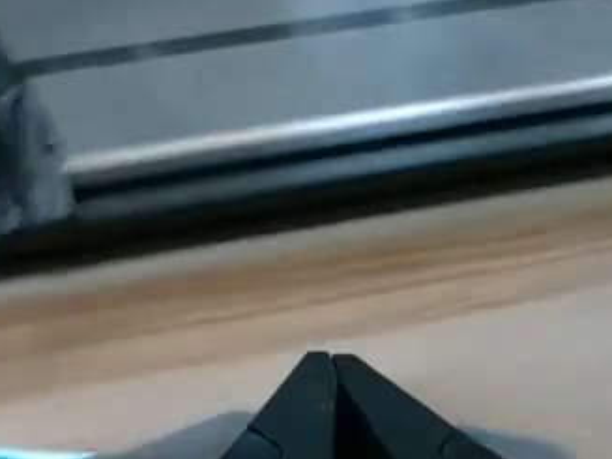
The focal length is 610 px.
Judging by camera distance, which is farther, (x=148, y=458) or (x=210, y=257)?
(x=210, y=257)

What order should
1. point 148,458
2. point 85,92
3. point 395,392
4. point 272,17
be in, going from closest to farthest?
1. point 395,392
2. point 148,458
3. point 85,92
4. point 272,17

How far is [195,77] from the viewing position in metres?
1.570

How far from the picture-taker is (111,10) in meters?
1.741

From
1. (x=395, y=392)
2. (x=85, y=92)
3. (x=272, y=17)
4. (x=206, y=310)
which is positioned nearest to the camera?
(x=395, y=392)

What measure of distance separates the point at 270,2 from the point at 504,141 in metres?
1.706

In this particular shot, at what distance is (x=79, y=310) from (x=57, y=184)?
0.035 meters

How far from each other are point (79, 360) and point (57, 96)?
1529mm

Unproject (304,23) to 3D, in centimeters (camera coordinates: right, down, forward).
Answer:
(-0.8, -56.3, 171.3)

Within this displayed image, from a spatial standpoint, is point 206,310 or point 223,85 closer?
point 206,310

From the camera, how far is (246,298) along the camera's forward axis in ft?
0.527

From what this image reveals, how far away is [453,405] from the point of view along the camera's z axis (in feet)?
0.470

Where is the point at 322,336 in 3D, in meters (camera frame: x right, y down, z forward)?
(0.004, 0.027, 0.154)

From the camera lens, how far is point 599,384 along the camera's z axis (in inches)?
5.79

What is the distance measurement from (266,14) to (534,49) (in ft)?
2.378

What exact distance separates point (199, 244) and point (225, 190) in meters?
0.017

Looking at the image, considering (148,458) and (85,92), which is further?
(85,92)

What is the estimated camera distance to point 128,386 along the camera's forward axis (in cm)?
14.5

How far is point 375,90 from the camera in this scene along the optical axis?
154.0cm

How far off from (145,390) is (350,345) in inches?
2.06

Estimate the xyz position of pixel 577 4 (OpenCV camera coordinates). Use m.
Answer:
(0.763, -0.630, 1.785)

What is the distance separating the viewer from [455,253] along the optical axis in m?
0.171

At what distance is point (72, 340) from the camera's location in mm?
152
